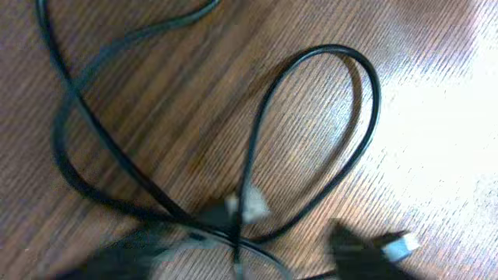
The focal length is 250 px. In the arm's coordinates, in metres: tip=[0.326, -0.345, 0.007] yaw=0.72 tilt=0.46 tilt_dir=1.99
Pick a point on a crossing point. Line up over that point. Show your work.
Crossing point: pixel (237, 238)
Spot straight below the gripper: (242, 218)
Gap right in the picture ≈ -0.001 m
Gap up in the picture ≈ -0.009 m
Picture right, in the arm's axes = (cos(yaw), sin(yaw)) = (cos(0.72), sin(0.72)) = (0.752, 0.659)
Picture up, in the arm's axes = (-sin(yaw), cos(yaw)) = (-0.659, 0.752)
Move = gap right * picture right + gap up * picture up = -0.001 * (0.752, 0.659) + (-0.009) * (-0.659, 0.752) = (0.005, -0.007) m
Goal = tip + move = (0.326, -0.345) + (0.005, -0.007) = (0.331, -0.352) m
Length of the move = sqrt(0.005^2 + (-0.007)^2) = 0.009 m
Lined up before the move (within 0.02 m)? 0.009 < 0.02, so yes
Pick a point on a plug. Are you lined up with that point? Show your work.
Plug: pixel (401, 245)
Spot straight below the gripper: (242, 218)
Gap right in the picture ≈ 0.079 m
Gap up in the picture ≈ -0.017 m
Picture right, in the arm's axes = (cos(yaw), sin(yaw)) = (cos(0.72), sin(0.72)) = (0.752, 0.659)
Picture up, in the arm's axes = (-sin(yaw), cos(yaw)) = (-0.659, 0.752)
Move = gap right * picture right + gap up * picture up = 0.079 * (0.752, 0.659) + (-0.017) * (-0.659, 0.752) = (0.071, 0.039) m
Goal = tip + move = (0.326, -0.345) + (0.071, 0.039) = (0.397, -0.306) m
Length of the move = sqrt(0.071^2 + 0.039^2) = 0.081 m
Lined up (within 0.02 m)? 0.081 >= 0.02, so no
